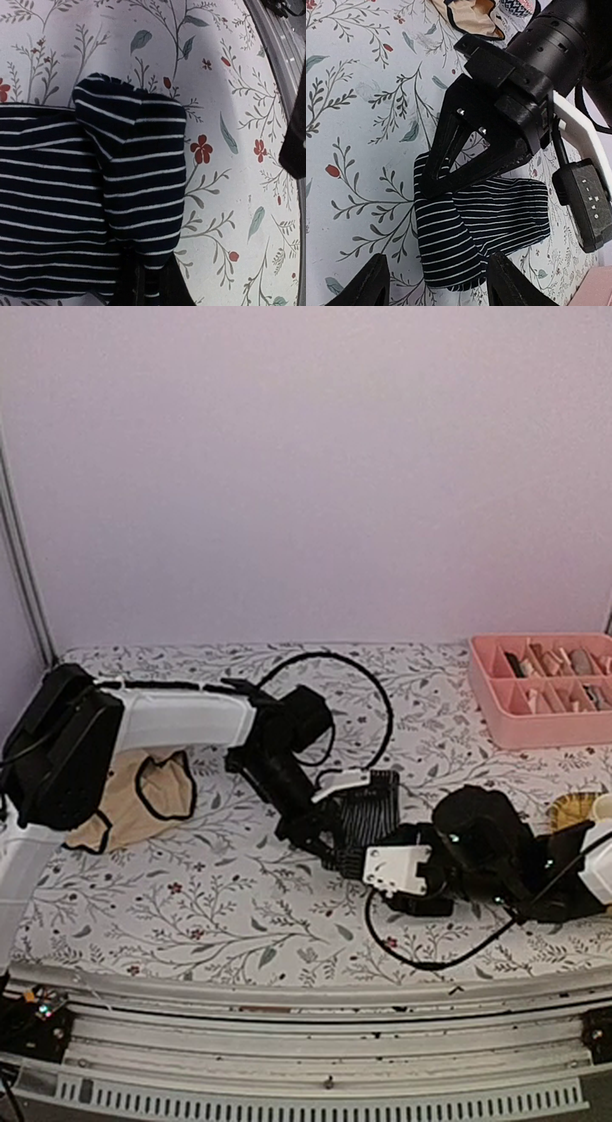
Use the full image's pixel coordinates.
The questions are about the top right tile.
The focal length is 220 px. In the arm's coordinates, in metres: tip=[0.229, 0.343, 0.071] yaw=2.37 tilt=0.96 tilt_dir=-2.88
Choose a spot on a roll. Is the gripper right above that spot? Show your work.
Roll: at (475, 223)
Going straight down, the gripper lands at: (384, 248)
Error right in the image ≈ 0.081 m
Error up in the image ≈ 0.019 m
Image right, in the arm's axes = (cos(yaw), sin(yaw)) = (cos(2.37), sin(2.37)) = (-0.717, 0.697)
Image up, in the arm's axes = (-sin(yaw), cos(yaw)) = (-0.697, -0.717)
Move = error right × image right + error up × image up = 0.081 × (-0.717, 0.697) + 0.019 × (-0.697, -0.717) = (-0.071, 0.043) m
Goal = tip + move = (0.229, 0.343) + (-0.071, 0.043) = (0.158, 0.386) m
Distance to move = √((-0.071)² + 0.043²) = 0.083 m
Lined up (within 0.02 m)? 0.083 ≥ 0.02, so no
